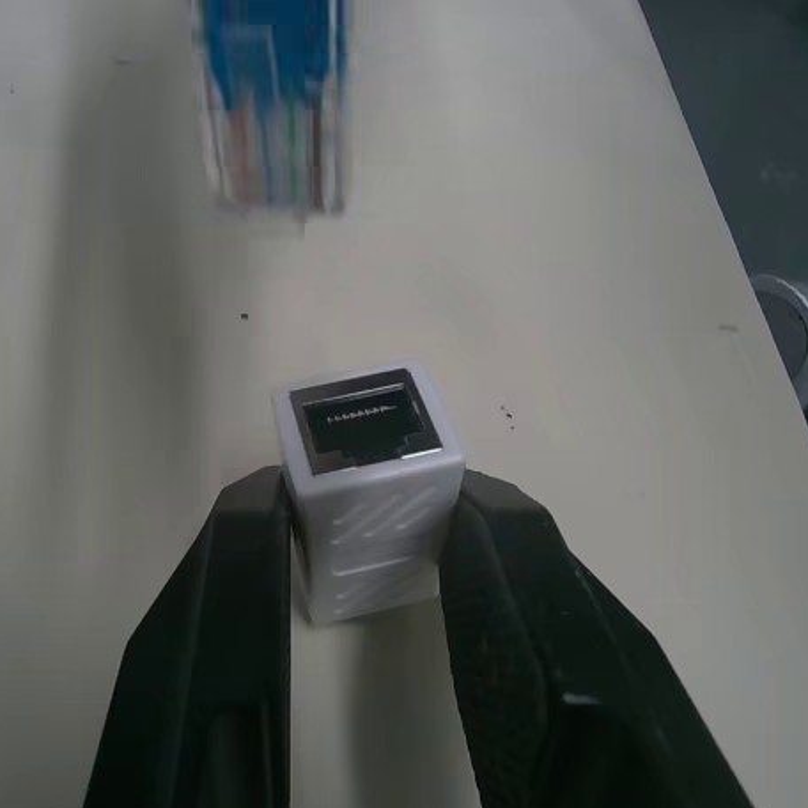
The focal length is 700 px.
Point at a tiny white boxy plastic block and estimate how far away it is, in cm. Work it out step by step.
Location: (369, 523)
Opposite edges: (292, 504), (462, 476)
Size in the image = √((462 - 292)² + (504 - 476)²) = 172 px
True size ≈ 2.0 cm
Distance from the camera = focal length · true size / size in the image = 700 · 2.0 / 172 = 8.1 cm
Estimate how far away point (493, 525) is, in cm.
7.8
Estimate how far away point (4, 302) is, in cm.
12.9
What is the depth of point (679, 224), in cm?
15.5
